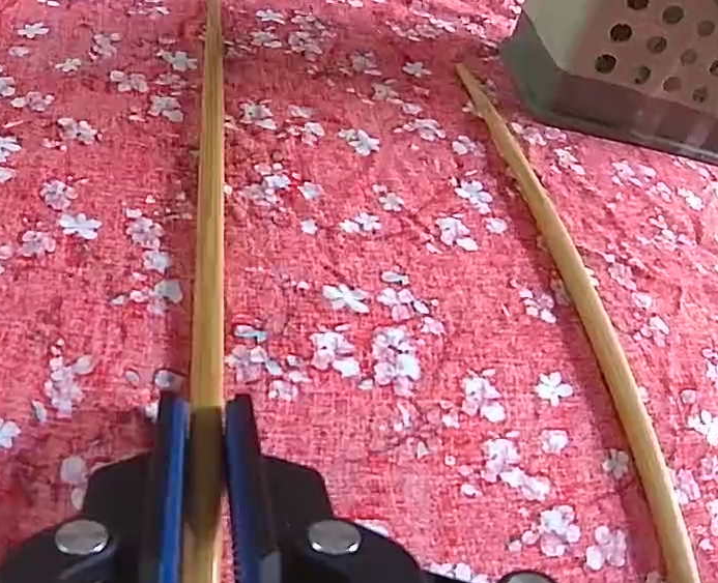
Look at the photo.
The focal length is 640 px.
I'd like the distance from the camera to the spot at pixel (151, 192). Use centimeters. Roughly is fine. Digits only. 17
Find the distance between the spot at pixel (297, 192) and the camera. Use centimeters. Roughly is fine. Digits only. 18
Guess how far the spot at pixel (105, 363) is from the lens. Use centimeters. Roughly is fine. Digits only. 13
